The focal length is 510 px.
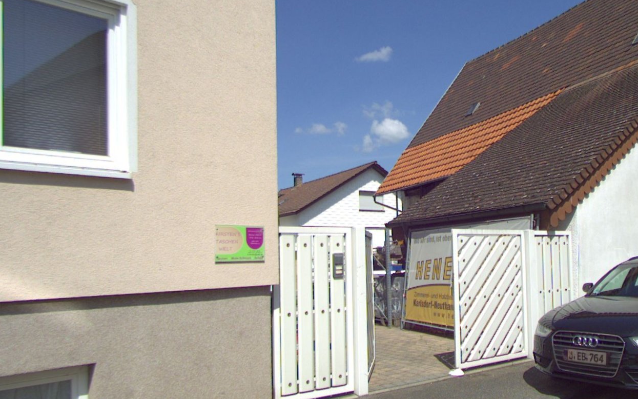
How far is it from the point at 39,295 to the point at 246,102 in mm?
2318

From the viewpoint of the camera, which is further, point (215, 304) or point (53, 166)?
point (215, 304)

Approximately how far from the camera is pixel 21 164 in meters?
3.89

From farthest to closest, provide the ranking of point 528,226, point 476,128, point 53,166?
point 476,128 → point 528,226 → point 53,166

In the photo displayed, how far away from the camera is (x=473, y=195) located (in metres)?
9.35

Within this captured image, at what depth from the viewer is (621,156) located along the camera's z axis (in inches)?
314

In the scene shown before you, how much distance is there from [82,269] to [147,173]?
875 millimetres

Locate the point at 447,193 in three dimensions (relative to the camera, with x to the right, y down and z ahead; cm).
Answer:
(275, -12, 1064)

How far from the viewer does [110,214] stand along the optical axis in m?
4.21

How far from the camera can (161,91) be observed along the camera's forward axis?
14.9ft

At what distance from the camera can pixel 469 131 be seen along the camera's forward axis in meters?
18.3

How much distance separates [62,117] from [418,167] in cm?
1648

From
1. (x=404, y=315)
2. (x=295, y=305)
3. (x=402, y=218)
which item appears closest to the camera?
(x=295, y=305)

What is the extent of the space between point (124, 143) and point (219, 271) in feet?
4.23

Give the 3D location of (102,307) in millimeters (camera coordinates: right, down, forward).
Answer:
(-1669, 817, 4141)

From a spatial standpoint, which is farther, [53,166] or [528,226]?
[528,226]

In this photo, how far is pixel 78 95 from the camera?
15.0 feet

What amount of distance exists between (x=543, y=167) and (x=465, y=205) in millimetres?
1486

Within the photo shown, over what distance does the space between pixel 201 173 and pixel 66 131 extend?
1.08m

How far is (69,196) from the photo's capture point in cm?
406

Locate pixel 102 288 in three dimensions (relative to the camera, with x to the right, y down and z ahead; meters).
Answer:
(-1.66, 0.68, 4.13)

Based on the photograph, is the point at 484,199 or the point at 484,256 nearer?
the point at 484,256

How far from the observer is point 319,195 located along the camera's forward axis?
30425 millimetres
